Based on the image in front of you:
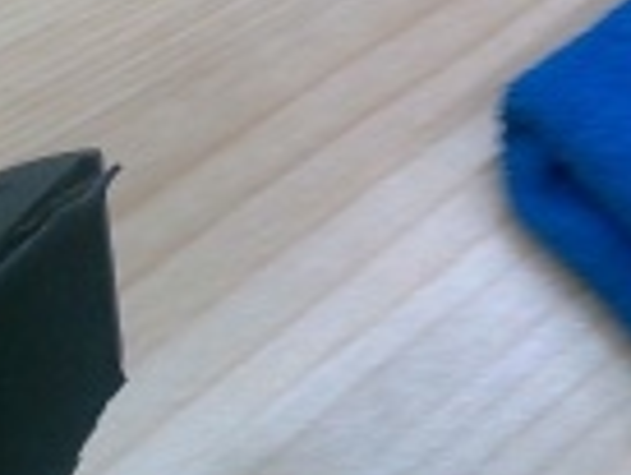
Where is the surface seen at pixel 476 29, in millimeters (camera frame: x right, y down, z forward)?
(28, -36, 170)

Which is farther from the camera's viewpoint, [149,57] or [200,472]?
[149,57]

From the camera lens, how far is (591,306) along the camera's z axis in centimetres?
14.6

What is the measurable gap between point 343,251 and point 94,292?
0.214 ft

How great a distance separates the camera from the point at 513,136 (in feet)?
0.482

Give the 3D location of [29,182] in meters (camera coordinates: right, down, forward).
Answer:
(-0.024, -0.005, 0.088)

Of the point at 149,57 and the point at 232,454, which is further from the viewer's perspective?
the point at 149,57

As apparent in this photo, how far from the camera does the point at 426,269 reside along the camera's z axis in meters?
0.151

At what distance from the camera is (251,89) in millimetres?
167

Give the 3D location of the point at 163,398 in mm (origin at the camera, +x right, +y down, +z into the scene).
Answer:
(-20, 22, 145)

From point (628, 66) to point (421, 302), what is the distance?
0.150 feet

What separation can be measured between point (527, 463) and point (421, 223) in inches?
1.54

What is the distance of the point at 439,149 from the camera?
0.160 m

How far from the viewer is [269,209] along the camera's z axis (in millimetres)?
157

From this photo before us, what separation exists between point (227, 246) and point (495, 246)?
41 mm

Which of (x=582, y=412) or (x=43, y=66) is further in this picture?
(x=43, y=66)

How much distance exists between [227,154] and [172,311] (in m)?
0.027

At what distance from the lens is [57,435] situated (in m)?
0.088

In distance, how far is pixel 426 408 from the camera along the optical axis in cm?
14.2

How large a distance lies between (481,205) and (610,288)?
2.5 cm

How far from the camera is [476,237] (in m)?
0.152
